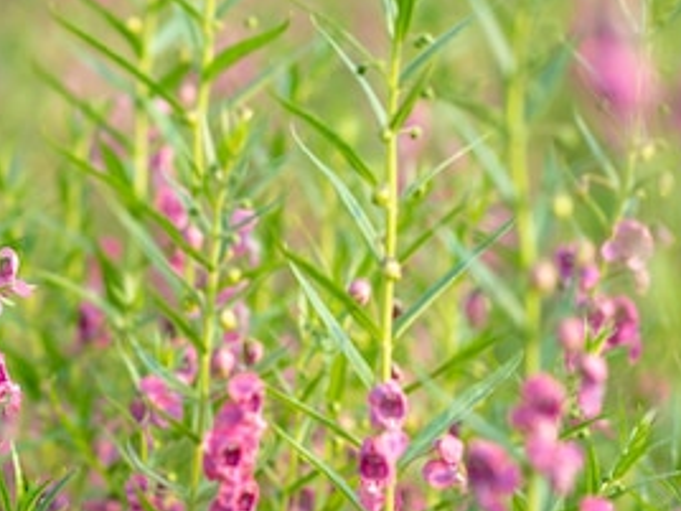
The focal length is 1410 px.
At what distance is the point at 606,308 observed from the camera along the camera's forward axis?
252 cm

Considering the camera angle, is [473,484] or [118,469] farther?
[118,469]

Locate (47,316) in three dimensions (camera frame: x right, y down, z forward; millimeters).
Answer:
(-695, 144, 3297)

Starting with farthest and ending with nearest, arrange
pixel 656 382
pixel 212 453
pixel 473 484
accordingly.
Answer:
pixel 656 382
pixel 212 453
pixel 473 484

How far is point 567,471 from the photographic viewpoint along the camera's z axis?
1.72 metres

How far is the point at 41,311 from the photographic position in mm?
3385

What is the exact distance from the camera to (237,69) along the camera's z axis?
6596 millimetres

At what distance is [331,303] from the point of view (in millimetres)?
2594

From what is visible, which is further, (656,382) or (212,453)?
(656,382)

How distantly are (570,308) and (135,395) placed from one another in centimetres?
124

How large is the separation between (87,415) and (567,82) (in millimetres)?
4817

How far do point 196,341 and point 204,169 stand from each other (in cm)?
31

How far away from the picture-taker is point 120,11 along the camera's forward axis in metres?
7.17

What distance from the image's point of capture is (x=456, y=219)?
3.03 m

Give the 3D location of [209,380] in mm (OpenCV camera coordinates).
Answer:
(-225, 214, 2412)

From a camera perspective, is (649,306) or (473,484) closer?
(473,484)

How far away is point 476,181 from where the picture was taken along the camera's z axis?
3.23 meters

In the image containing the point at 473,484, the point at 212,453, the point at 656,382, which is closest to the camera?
the point at 473,484

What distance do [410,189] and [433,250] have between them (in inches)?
56.2

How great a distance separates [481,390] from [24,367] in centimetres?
118

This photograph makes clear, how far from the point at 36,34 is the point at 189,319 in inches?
162

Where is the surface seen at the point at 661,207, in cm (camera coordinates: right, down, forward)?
(71, -11, 324)

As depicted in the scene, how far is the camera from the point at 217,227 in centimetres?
237
